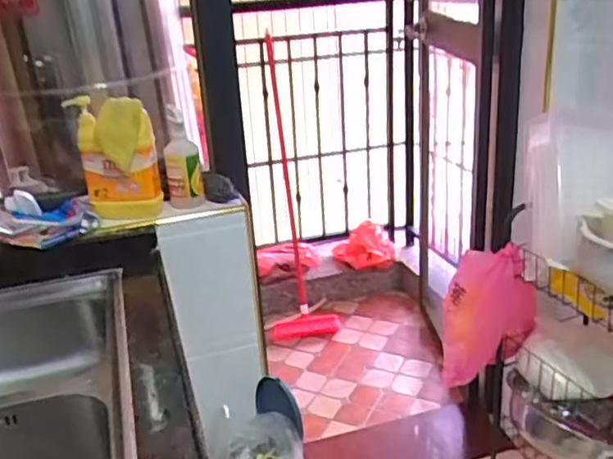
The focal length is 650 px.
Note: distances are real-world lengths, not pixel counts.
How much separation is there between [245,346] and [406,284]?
1502 mm

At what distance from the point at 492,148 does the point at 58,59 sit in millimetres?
1256

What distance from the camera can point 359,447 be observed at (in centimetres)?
200.1

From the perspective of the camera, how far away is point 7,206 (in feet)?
4.515

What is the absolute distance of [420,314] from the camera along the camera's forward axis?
276.2 centimetres

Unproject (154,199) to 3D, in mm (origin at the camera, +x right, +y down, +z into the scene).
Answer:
(-334, -66, 1431)

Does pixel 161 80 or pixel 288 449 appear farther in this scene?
pixel 161 80

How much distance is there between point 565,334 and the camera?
148.5 centimetres

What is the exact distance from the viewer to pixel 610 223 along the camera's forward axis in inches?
44.80

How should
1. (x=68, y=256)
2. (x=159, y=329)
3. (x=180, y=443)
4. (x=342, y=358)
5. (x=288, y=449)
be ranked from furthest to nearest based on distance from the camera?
(x=342, y=358), (x=288, y=449), (x=68, y=256), (x=159, y=329), (x=180, y=443)

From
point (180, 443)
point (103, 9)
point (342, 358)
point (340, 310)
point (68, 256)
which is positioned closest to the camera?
point (180, 443)

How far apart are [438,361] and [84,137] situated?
1542mm

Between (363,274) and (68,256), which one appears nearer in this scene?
(68,256)

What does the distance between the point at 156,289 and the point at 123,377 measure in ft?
1.083

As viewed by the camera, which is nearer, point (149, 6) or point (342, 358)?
point (149, 6)

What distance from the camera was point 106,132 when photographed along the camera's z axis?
1.328 m

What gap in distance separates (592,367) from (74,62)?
4.793ft

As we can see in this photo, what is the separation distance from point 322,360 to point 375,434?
0.461 metres

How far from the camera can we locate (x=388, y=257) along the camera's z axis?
2.950 meters

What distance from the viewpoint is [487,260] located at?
4.527 feet

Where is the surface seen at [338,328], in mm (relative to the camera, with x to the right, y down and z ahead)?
(131, 400, 2637)

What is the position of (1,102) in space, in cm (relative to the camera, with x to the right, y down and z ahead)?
(-82.8, -34.6, 176.7)

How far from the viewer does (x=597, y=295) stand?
1.228m
